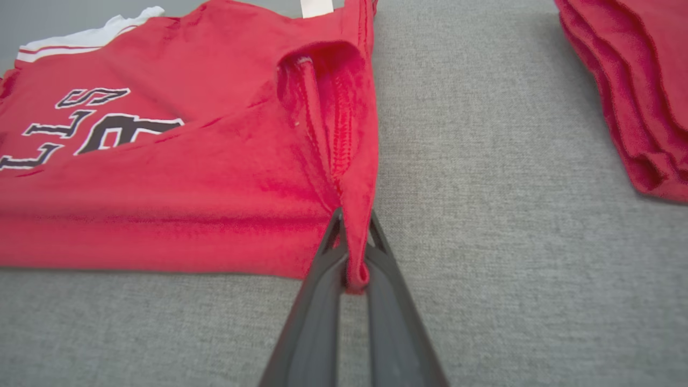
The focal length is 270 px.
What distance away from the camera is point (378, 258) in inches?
2.94

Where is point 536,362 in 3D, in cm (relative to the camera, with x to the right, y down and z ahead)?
(6.7, 5.9, 8.8)

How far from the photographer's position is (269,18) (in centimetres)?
21.3

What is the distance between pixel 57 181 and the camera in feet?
0.47

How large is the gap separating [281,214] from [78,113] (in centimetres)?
19.5

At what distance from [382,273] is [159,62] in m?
0.24

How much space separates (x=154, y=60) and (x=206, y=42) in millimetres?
45

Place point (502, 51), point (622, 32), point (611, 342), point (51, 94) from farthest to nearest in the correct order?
point (51, 94) → point (502, 51) → point (622, 32) → point (611, 342)

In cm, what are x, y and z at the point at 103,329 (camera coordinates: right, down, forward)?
(-10.7, 6.1, 11.4)

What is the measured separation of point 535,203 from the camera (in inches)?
4.52

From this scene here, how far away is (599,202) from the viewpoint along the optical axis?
0.11 m

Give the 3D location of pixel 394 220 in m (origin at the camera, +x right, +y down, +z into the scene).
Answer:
(0.023, 0.013, 0.119)

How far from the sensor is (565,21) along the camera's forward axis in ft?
0.49

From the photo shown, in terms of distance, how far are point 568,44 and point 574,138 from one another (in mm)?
86

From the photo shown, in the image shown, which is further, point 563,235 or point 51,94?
point 51,94

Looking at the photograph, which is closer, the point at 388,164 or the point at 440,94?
the point at 388,164

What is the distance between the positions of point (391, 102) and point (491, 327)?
0.399 ft

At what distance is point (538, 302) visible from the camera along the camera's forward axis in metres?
0.10

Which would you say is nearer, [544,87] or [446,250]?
[446,250]

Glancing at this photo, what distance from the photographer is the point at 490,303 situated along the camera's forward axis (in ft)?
0.32

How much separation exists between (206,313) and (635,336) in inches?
6.40

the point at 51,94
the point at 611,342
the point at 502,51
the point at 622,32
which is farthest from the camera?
the point at 51,94

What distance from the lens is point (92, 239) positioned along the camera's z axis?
0.13 m
